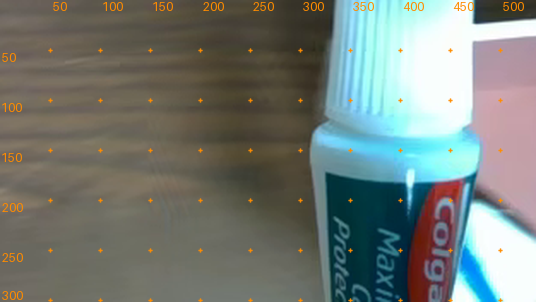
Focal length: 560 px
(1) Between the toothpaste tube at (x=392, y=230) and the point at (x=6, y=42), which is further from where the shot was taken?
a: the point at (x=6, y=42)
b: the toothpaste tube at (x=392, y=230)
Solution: a
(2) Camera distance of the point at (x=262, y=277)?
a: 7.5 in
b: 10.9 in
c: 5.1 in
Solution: b
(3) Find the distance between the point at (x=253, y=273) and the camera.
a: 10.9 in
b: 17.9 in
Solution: a
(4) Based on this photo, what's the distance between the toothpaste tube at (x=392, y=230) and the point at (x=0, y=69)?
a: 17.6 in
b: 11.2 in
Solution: b
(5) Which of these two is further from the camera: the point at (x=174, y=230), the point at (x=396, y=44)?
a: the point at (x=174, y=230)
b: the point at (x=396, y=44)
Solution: a
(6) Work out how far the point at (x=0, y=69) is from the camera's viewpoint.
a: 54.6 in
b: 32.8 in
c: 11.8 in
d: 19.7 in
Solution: c
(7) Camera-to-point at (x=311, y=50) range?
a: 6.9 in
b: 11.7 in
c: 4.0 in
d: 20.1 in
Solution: b
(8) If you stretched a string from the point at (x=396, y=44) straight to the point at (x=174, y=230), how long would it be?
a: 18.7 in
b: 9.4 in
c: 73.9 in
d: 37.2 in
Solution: b
